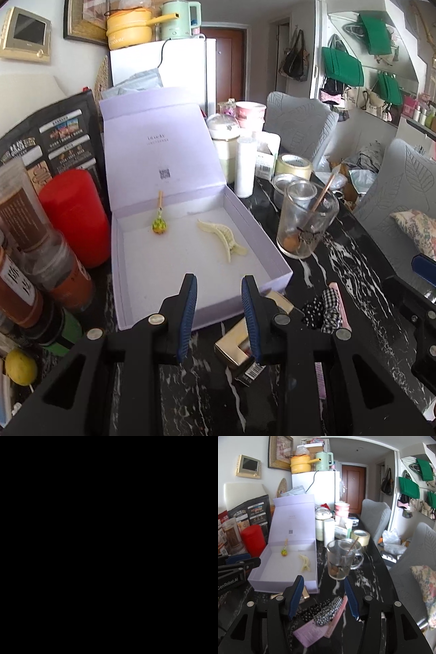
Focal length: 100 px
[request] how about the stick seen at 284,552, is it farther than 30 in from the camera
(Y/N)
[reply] N
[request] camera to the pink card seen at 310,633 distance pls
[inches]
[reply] 6.5 in
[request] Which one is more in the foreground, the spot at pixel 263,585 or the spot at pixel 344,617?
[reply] the spot at pixel 344,617
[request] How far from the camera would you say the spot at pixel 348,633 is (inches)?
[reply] 6.9 in
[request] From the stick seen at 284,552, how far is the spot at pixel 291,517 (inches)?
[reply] 7.0 in
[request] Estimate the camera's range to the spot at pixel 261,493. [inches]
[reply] 21.9 in
